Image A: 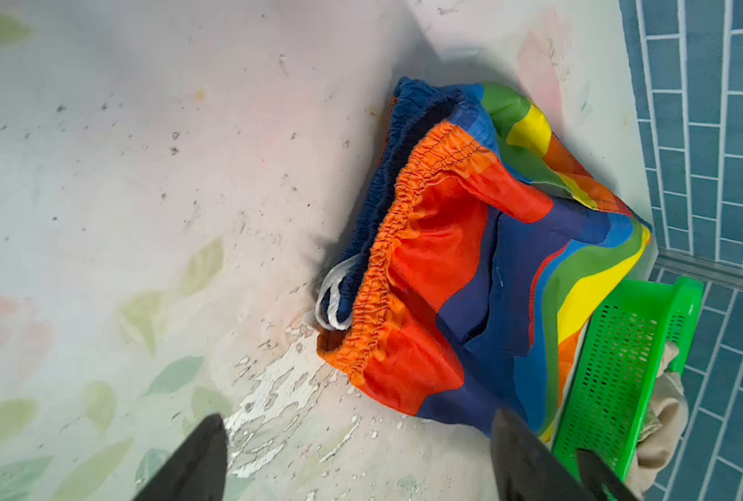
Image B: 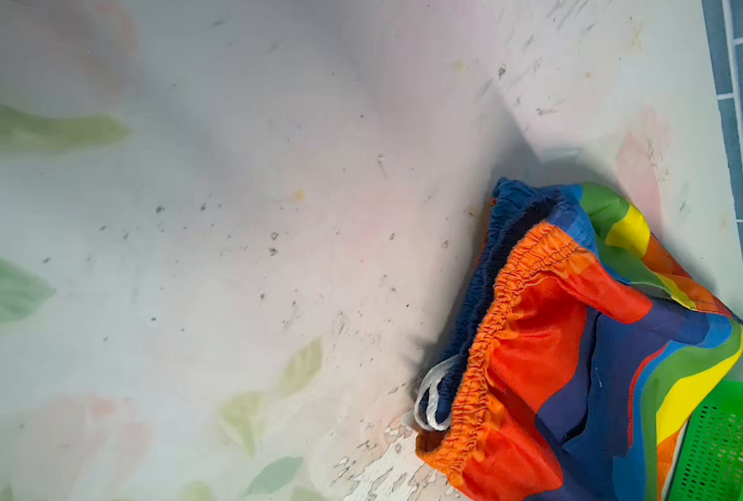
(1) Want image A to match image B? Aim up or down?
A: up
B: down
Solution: A
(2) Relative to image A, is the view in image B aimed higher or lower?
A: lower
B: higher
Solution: B
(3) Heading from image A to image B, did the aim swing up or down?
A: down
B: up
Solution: B
